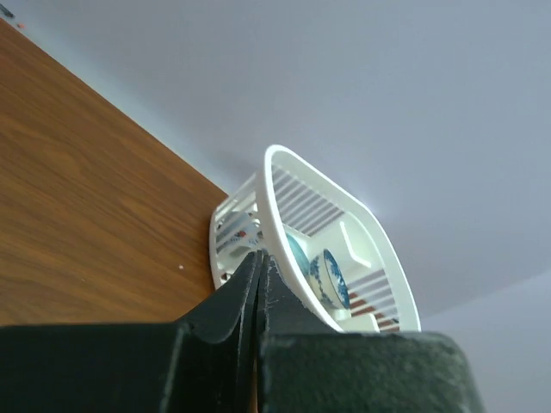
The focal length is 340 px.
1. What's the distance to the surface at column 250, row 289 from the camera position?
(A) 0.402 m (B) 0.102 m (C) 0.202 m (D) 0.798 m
B
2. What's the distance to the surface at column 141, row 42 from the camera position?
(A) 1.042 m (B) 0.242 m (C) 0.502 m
C
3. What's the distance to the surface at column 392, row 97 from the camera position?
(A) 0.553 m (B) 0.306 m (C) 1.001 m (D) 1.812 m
A
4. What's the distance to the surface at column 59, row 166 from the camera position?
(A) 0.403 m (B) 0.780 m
A
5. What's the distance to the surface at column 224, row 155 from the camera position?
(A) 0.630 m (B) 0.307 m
A
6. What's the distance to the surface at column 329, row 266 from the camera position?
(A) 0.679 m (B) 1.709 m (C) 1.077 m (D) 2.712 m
A
